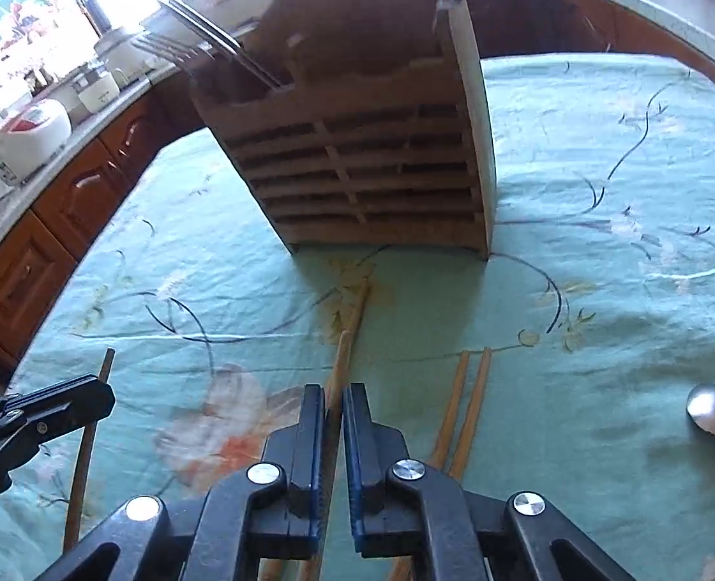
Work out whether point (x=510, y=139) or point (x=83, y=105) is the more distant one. Point (x=83, y=105).
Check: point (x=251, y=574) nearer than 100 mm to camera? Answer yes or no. Yes.
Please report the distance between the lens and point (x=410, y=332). About 195 mm.
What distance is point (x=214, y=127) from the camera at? About 194 mm.
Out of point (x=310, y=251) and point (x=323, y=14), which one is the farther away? Point (x=310, y=251).
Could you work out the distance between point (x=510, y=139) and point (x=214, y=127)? About 214 mm.
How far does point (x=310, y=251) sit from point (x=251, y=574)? About 221 mm.
